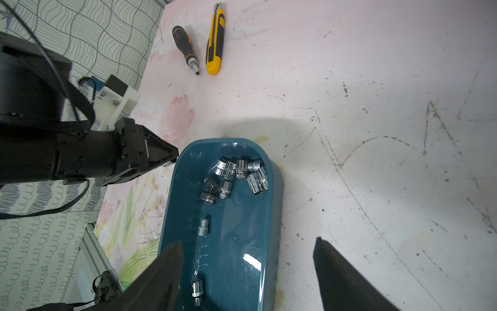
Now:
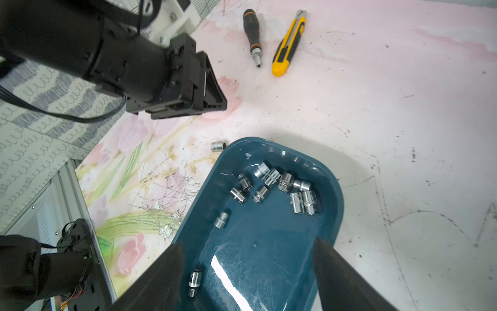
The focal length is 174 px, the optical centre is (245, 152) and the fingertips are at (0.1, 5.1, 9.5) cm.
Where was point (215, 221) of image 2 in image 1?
[198, 230]
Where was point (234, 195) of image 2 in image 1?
[203, 199]
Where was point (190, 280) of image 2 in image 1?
[192, 291]
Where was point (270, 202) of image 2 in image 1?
[236, 193]
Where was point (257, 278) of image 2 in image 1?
[243, 267]
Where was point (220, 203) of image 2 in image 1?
[198, 212]
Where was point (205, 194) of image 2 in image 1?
[174, 209]
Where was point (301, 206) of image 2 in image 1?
[258, 185]
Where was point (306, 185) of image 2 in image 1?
[257, 164]
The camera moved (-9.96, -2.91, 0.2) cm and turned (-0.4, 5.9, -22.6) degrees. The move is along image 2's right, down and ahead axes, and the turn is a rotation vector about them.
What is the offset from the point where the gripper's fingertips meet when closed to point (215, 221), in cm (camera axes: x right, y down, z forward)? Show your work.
Match in image 1: (198, 230)
Lens distortion: small
With the camera's turn undone = (198, 230) rotated by (0.4, -5.9, 22.6) degrees = (151, 203)
Disparity in x = 151 − 215 = -64 px
Pixels from centre = 151 − 245 = -94 px
Depth = (focal length × move right − pixels from centre × move ahead) / disparity = (174 × (-9.96) − (-94) × 0.2) / (-64) = (-1733.04 − (-18.8)) / (-64) = -1714.24 / (-64) = 26.8 cm
Right of the camera ≈ -4.6 cm
Down from the camera ≈ 9.8 cm
Offset = (right, down, depth) − fingertips = (-4.6, 9.8, 26.8) − (0.1, 5.1, 9.5) = (-4.7, 4.7, 17.3) cm
Between the fingers? no
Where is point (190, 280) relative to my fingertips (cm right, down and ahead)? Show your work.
Match in image 1: (192, 291)
Lens distortion: small
With the camera's turn undone = (192, 291) rotated by (0.4, -5.9, 22.6) degrees = (120, 260)
Disparity in x = 120 − 190 = -70 px
Pixels from centre = 120 − 245 = -125 px
Depth = (focal length × move right − pixels from centre × move ahead) / disparity = (174 × (-9.96) − (-125) × 0.2) / (-70) = (-1733.04 − (-25)) / (-70) = -1708.04 / (-70) = 24.4 cm
Right of the camera ≈ -7.7 cm
Down from the camera ≈ 16.8 cm
Offset = (right, down, depth) − fingertips = (-7.7, 16.8, 24.4) − (0.1, 5.1, 9.5) = (-7.8, 11.7, 14.9) cm
Between the fingers? no
